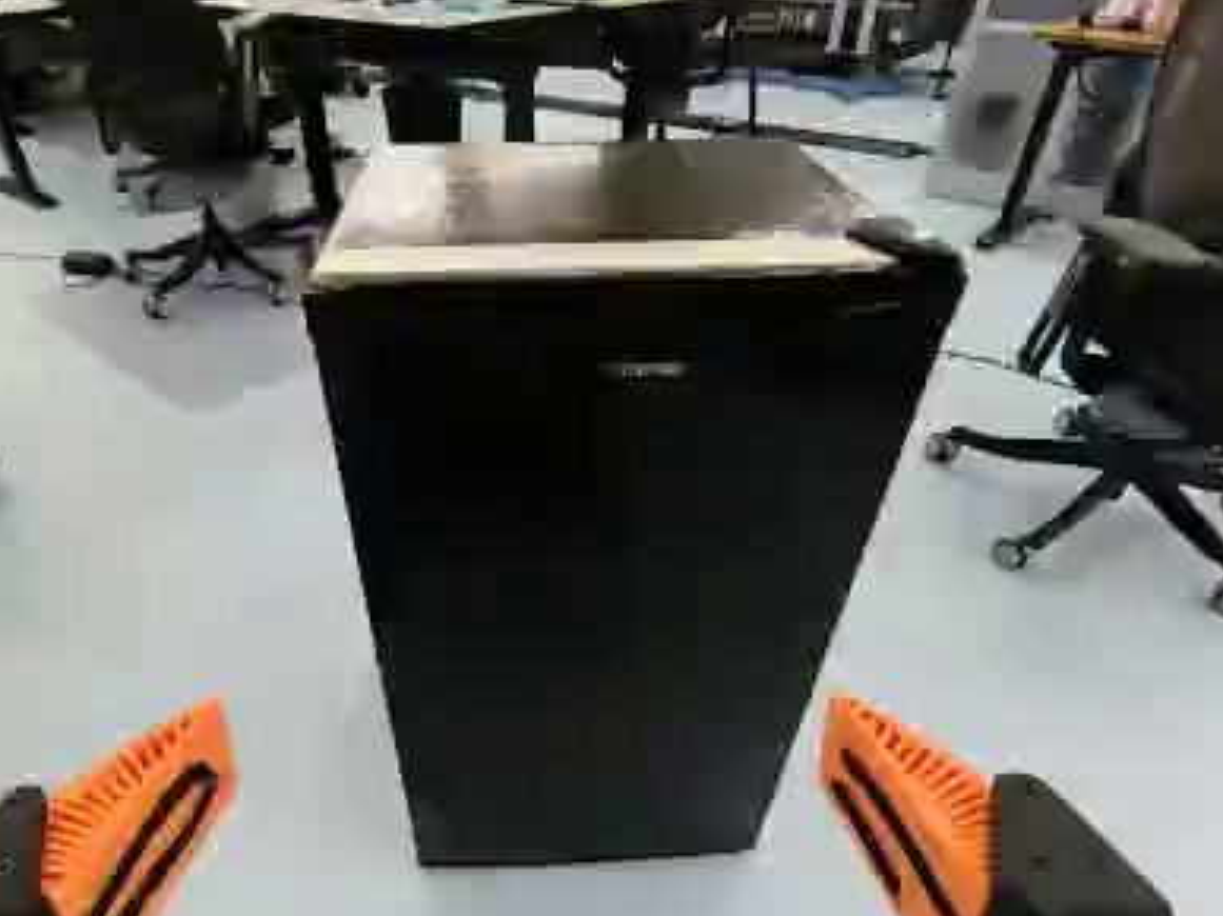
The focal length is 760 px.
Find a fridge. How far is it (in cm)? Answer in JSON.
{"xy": [624, 554], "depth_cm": 66.6}
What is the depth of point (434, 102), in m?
3.408
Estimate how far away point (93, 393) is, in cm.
208.3
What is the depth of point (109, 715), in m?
1.220
